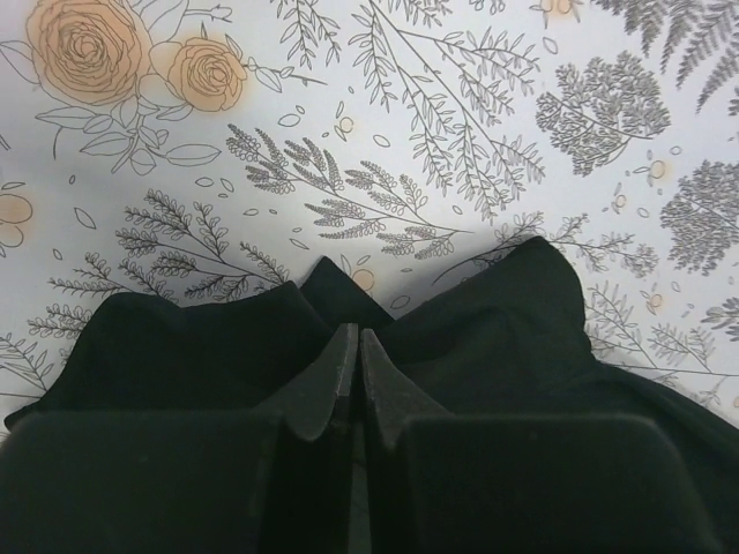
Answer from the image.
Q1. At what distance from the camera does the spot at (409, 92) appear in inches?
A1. 7.5in.

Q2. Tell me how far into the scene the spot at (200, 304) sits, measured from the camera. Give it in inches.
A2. 7.5in.

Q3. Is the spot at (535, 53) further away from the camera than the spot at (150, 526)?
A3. Yes.

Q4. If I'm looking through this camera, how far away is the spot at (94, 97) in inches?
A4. 6.5in.

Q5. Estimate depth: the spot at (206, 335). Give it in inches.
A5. 7.5in.

